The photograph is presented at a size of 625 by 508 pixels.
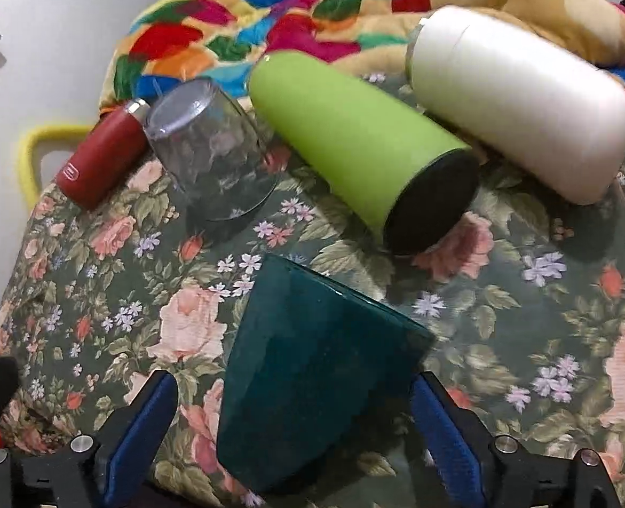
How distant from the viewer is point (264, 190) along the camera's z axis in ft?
0.719

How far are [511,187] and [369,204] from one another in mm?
105

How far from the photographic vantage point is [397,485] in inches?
4.73

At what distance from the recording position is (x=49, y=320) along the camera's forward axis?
241mm

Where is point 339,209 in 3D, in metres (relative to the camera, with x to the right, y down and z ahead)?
(0.016, -0.027, 0.200)

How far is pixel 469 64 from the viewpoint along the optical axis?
144 mm

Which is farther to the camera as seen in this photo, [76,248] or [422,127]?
[76,248]

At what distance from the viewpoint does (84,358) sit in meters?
0.206

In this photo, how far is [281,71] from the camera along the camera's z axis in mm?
195

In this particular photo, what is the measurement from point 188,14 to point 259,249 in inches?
29.56

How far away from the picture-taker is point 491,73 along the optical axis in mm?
137

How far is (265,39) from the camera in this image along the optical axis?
1.926ft

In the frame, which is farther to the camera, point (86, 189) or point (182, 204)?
point (86, 189)

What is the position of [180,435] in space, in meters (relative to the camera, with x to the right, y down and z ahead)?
(-0.076, 0.103, 0.158)

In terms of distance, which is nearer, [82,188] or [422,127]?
[422,127]

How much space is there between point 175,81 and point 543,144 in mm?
596

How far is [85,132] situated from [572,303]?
1.593m
